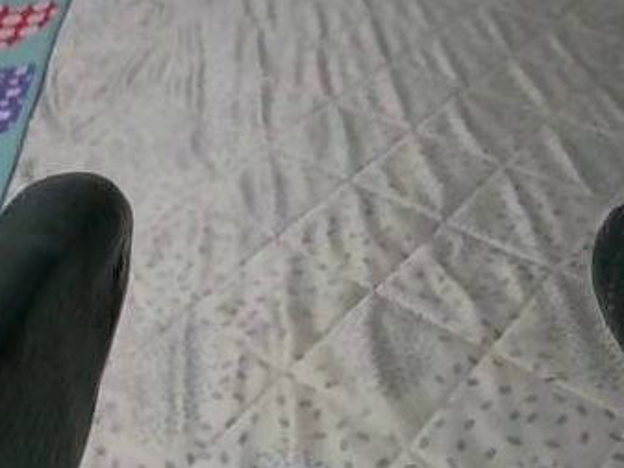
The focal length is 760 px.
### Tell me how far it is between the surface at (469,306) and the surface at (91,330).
0.483 meters

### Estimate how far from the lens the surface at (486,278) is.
0.569 meters

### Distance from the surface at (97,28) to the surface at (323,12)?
0.275 meters

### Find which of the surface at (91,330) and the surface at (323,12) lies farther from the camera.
the surface at (323,12)

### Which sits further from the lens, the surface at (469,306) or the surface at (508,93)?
the surface at (508,93)

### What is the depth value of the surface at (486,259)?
0.581 meters

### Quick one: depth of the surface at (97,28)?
0.900 meters

